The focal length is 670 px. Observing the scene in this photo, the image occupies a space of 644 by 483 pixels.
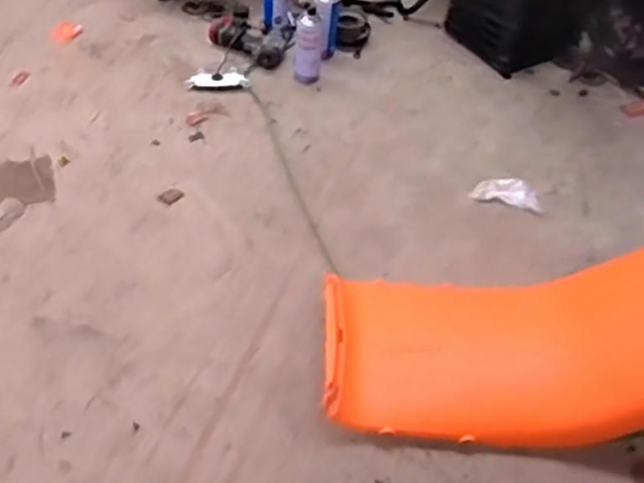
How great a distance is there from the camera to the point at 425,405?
1.049 meters

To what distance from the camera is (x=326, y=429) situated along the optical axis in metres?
1.054

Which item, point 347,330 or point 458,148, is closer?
point 347,330

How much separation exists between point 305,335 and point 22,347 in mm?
483

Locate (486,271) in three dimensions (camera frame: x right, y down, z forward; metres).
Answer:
(0.343, 0.063, 1.408)

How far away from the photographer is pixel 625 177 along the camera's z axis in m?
1.656

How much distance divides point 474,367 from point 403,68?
1026mm

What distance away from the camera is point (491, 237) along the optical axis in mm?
1466

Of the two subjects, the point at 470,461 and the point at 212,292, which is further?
the point at 212,292

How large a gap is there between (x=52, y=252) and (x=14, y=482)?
45.2 cm

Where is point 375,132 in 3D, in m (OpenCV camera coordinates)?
(0.127, -0.259, 1.616)

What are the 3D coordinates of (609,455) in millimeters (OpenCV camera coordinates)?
(463, 345, 1080)

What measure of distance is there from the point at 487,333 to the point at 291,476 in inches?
15.49

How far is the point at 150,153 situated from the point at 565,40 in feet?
4.208

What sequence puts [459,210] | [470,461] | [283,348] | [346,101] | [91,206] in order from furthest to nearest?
[346,101] > [459,210] > [91,206] > [283,348] > [470,461]

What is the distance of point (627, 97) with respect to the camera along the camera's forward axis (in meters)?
1.980

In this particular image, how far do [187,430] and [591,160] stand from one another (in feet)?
3.991

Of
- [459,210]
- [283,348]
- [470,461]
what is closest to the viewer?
[470,461]

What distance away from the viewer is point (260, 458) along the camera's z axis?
0.989 metres

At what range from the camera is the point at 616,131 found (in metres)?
1.844

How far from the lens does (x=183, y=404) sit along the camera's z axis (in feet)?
3.399

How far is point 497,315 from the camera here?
3.647 ft
